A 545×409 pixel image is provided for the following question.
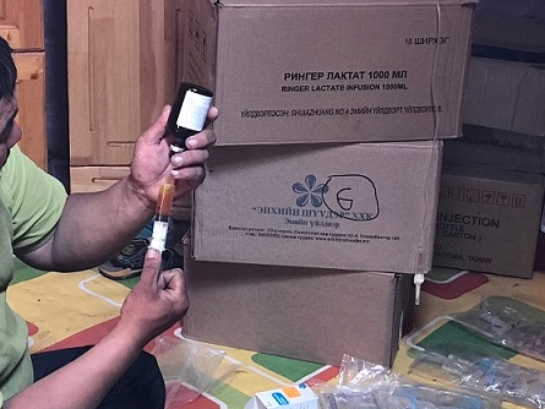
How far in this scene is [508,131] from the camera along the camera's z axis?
2692mm

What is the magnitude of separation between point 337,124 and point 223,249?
37cm

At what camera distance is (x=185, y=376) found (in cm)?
221

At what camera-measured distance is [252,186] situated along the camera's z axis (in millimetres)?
2118

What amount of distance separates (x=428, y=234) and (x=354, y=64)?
39 cm

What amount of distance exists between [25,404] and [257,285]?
993 mm

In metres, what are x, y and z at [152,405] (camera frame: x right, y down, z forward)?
(-0.22, 0.37, 1.88)

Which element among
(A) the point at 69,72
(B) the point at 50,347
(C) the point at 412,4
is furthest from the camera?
(A) the point at 69,72

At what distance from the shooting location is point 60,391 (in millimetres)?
1353

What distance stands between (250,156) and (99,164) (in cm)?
87

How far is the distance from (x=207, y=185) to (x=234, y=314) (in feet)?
1.13

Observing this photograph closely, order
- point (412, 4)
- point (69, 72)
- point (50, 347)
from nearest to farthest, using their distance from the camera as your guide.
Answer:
point (412, 4), point (50, 347), point (69, 72)

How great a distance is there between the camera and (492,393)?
2.22 m

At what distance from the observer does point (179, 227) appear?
289cm

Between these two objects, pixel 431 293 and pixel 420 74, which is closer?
pixel 420 74

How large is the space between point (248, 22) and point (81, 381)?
83 centimetres

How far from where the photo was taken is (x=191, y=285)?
7.64ft

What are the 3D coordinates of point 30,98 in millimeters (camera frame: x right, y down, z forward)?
(-639, -279, 2714)

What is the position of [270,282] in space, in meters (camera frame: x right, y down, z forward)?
(-0.01, 0.17, 2.26)

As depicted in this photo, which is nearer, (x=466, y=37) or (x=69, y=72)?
(x=466, y=37)

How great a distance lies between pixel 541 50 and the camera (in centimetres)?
268

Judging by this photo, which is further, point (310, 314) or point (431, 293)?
point (431, 293)

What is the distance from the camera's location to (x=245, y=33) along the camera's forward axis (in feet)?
6.34
